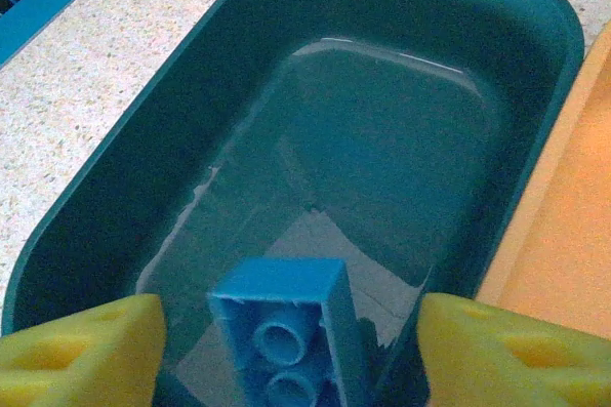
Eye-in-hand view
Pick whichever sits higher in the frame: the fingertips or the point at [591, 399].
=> The fingertips.
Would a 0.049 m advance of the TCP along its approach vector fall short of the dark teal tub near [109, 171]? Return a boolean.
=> True
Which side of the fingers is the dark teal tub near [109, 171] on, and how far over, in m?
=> Left by 0.083 m.
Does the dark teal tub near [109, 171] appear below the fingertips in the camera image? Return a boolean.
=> False.
